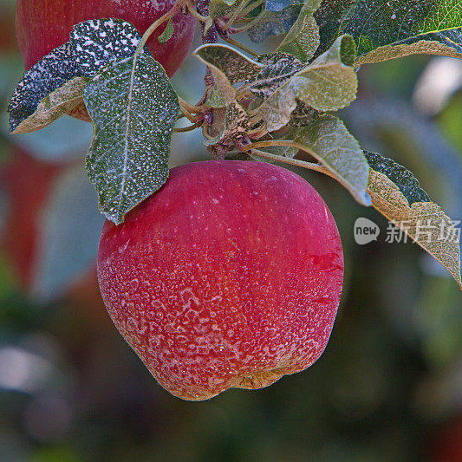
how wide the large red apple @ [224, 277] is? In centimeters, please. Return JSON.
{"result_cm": 8.0}
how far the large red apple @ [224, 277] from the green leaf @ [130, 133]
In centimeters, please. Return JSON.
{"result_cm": 5.6}
